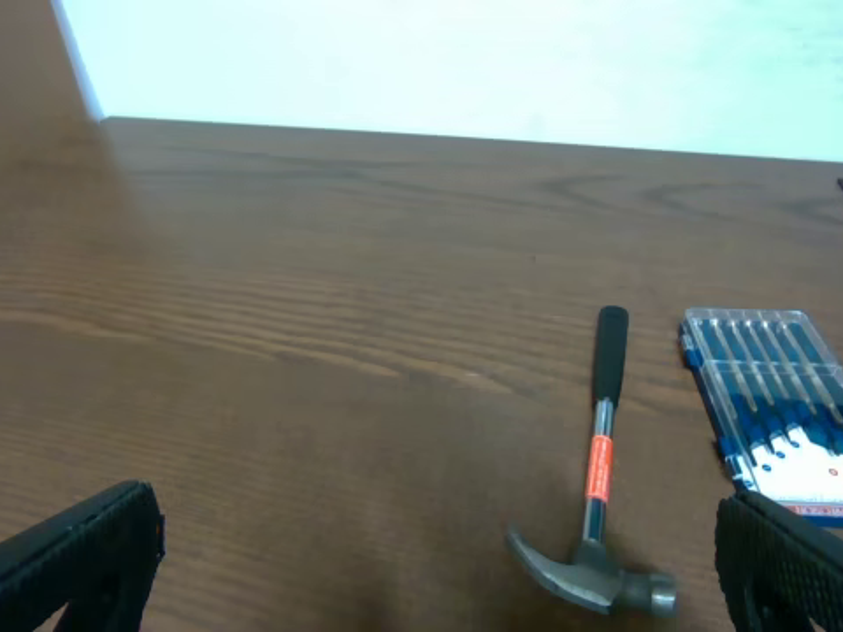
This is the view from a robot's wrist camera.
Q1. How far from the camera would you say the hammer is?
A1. Approx. 21.1cm

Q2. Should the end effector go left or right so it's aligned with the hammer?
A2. Right

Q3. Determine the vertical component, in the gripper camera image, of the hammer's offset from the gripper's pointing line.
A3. Down: 10.9cm

